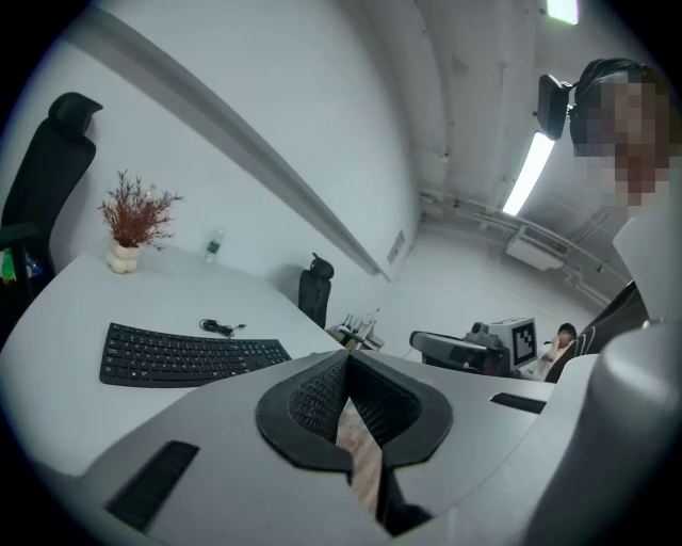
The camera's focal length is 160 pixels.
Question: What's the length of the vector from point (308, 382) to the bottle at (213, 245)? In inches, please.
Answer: 40.3 in

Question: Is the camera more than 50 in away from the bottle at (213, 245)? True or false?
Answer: false

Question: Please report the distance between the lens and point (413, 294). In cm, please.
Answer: 293.6 cm

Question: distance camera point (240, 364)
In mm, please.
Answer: 299 mm

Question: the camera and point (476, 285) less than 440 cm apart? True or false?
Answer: true

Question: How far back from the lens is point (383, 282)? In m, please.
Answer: 3.022 m

